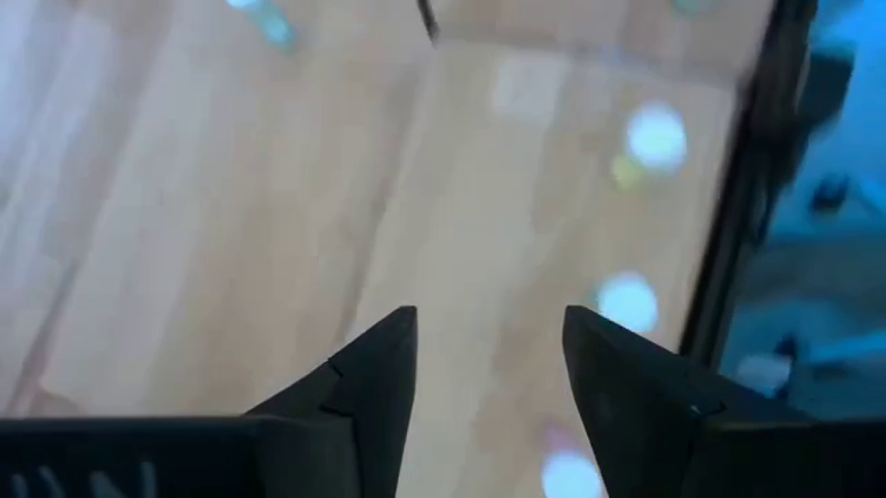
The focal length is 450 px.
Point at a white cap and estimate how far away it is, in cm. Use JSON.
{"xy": [626, 298], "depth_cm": 21.3}
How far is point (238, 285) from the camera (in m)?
0.360
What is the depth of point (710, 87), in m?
0.279
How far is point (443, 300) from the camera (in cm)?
29.0
